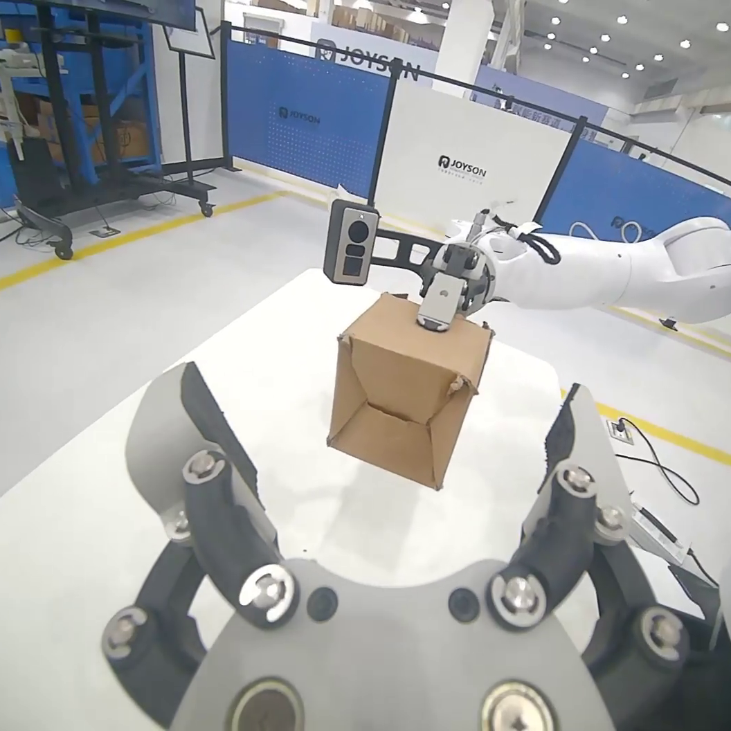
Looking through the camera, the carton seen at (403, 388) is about 0.18 m away.
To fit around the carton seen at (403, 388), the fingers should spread 0.07 m.
